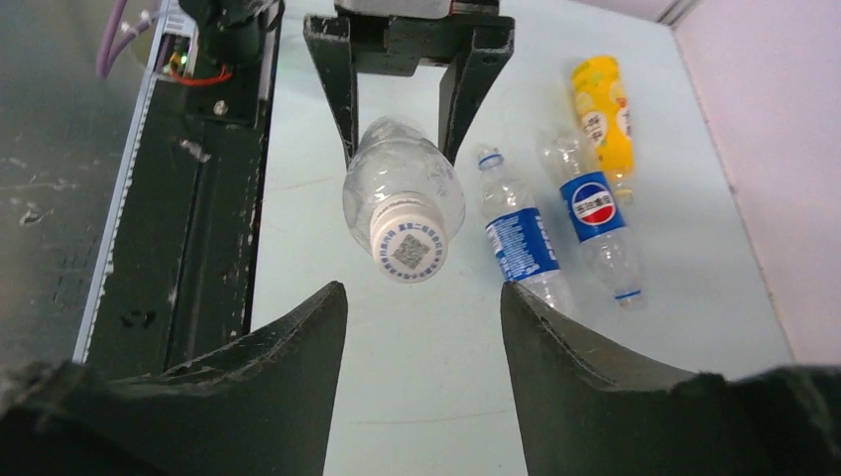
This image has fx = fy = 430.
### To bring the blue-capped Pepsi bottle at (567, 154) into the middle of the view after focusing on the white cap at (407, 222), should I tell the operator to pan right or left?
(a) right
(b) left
a

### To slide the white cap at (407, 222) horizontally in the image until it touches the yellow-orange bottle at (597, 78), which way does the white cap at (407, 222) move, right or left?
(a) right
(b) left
a

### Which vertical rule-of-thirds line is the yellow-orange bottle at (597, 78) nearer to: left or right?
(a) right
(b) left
a

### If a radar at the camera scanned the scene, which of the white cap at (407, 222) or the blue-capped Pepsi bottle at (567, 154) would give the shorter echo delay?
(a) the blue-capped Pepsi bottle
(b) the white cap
b

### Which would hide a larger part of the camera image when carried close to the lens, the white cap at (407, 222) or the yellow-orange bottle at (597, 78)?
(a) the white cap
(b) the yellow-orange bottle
b

